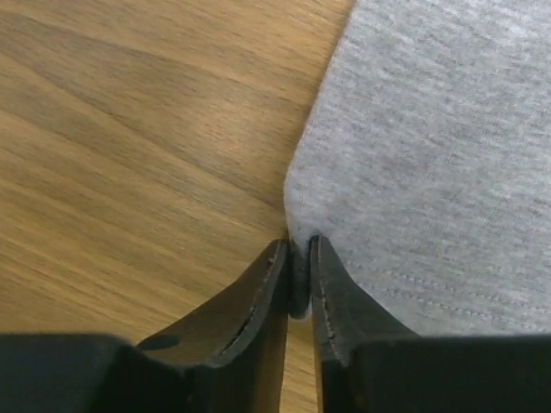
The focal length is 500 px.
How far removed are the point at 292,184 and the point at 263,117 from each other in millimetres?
21

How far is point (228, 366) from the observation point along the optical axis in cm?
6.3

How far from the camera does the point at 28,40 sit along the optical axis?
146mm

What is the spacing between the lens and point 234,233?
15.6cm

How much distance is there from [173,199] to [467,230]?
89mm

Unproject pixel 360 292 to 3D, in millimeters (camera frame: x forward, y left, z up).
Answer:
(100, -17, -17)

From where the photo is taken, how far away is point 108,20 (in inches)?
5.51

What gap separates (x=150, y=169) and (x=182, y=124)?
1.8 centimetres

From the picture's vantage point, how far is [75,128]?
15.3cm

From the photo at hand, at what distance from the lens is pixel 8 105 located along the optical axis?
155 millimetres

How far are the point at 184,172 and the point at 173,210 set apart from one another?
0.014 metres

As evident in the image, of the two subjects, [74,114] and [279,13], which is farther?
[74,114]

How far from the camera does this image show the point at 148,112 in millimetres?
147

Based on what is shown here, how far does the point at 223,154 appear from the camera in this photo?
0.148 metres

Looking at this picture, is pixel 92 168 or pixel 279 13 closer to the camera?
pixel 279 13

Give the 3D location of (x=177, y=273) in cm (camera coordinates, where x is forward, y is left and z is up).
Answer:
(16.5, 3.2, -2.2)

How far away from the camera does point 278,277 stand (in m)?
0.122

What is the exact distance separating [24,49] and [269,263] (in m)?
0.096

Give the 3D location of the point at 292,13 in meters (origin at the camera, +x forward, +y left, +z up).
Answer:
(0.130, -0.005, 0.052)

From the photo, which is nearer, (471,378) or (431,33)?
(471,378)

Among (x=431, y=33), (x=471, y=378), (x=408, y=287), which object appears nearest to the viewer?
(x=471, y=378)

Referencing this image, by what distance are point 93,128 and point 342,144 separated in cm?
7.5

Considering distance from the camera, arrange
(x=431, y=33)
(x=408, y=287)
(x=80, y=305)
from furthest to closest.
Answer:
1. (x=80, y=305)
2. (x=408, y=287)
3. (x=431, y=33)
